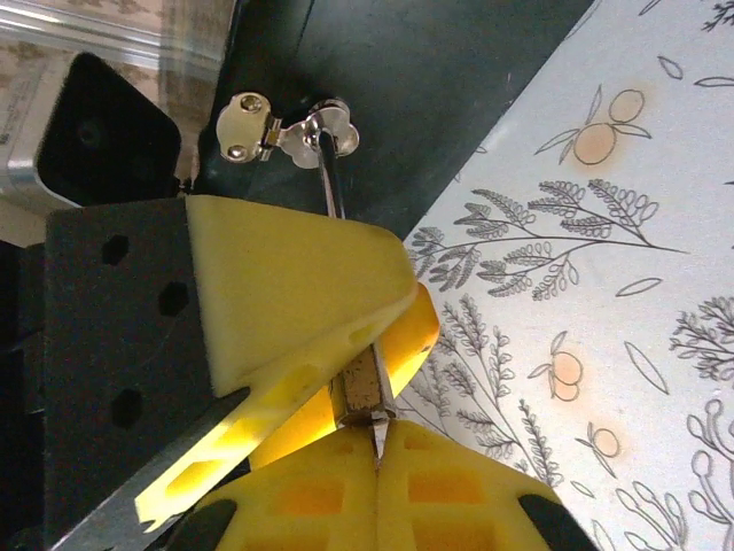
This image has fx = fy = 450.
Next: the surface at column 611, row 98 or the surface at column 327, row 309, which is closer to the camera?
surface at column 327, row 309

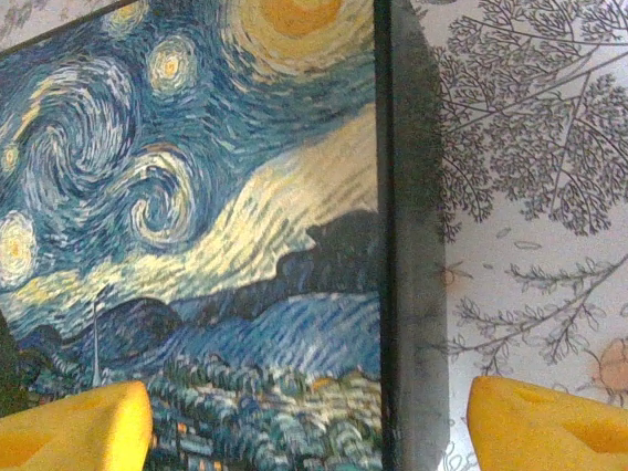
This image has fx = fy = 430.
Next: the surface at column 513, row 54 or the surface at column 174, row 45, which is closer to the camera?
surface at column 174, row 45

